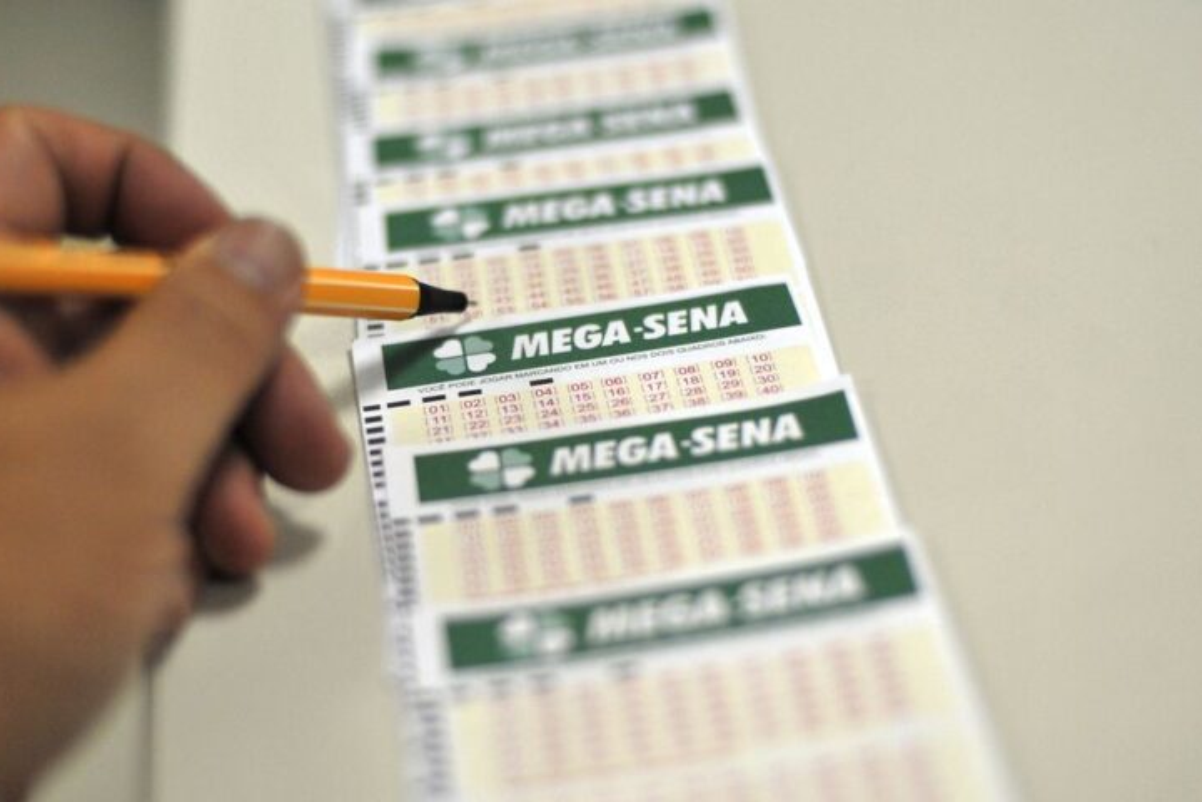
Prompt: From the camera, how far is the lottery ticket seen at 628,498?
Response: About 30.5 cm.

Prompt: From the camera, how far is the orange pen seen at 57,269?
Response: About 28.2 cm.

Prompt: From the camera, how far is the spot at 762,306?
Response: About 32.8 cm.

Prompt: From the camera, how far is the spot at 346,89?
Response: About 38.2 cm.

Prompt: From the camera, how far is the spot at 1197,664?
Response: About 28.6 cm.

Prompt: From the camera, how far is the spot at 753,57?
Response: About 38.0 cm.

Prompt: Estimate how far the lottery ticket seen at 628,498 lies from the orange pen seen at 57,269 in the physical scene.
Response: About 10.9 cm.

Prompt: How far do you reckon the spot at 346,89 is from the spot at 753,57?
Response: About 9.3 cm.

